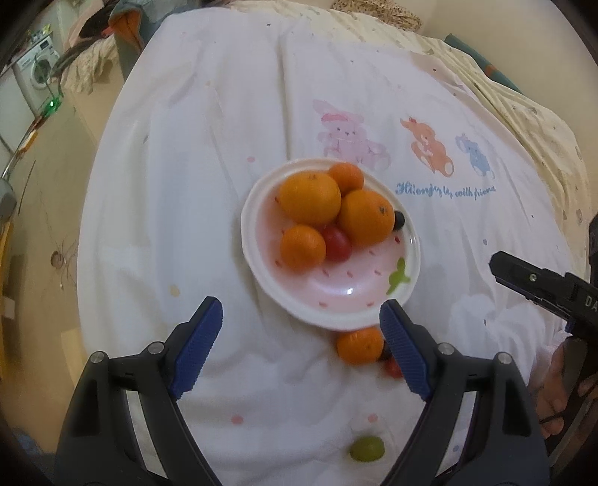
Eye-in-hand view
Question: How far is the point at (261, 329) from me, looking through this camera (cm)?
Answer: That's 18.9 cm.

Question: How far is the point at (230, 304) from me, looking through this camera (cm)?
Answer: That's 18.8 cm.

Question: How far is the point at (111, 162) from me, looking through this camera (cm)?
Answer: That's 20.4 cm.

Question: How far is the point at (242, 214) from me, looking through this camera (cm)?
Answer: That's 21.2 cm.

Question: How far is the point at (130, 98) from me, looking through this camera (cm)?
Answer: That's 21.7 cm.

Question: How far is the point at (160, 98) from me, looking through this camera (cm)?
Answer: That's 23.2 cm.

